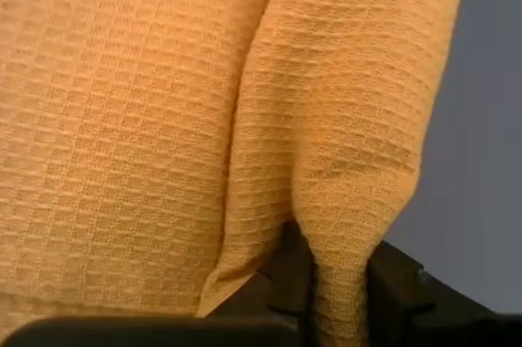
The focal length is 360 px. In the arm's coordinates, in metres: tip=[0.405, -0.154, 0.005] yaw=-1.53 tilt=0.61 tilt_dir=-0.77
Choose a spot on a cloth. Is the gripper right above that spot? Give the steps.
Cloth: pixel (357, 149)
Spot straight below the gripper: (318, 247)
Offset right in the picture ≈ -0.009 m (as if seen from straight overhead; perspective puts the point's pixel right of the landing spot)
Offset up in the picture ≈ 0.026 m
Picture right, in the arm's axes = (cos(yaw), sin(yaw)) = (cos(-1.53), sin(-1.53)) = (0.041, -0.999)
Picture up, in the arm's axes = (-sin(yaw), cos(yaw)) = (0.999, 0.041)
Move = offset right * picture right + offset up * picture up = -0.009 * (0.041, -0.999) + 0.026 * (0.999, 0.041) = (0.026, 0.010) m
New position = tip + move = (0.405, -0.154) + (0.026, 0.010) = (0.431, -0.144) m
Distance to move = sqrt(0.026^2 + 0.010^2) = 0.028 m
Lined up (within 0.02 m)? 0.028 >= 0.02, so no
